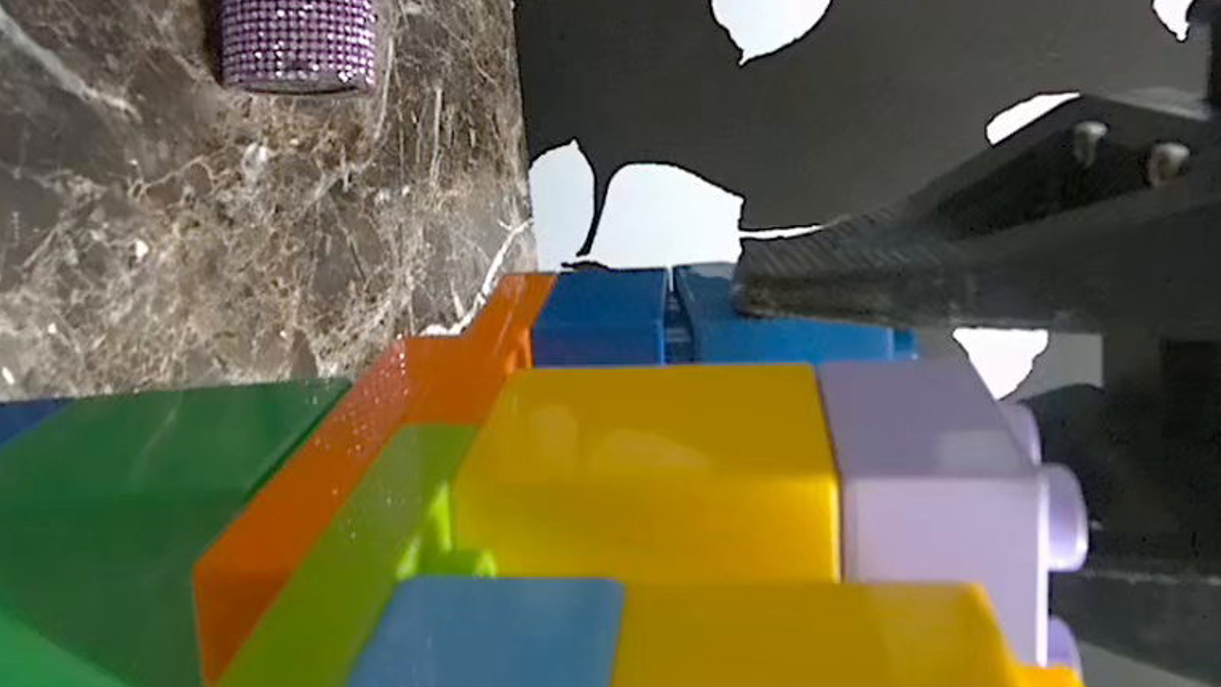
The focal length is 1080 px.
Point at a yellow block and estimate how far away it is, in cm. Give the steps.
Location: (656, 475)
Edges: (457, 478), (836, 472)
Apparent size = sqrt((836 - 457)^2 + (478 - 472)^2) = 379 px
True size ≈ 3.7 cm
Distance = focal length * true size / apparent size = 1080 * 3.7 / 379 = 10.5 cm
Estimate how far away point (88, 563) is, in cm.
11.8
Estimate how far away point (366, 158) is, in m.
0.356
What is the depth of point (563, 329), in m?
0.157
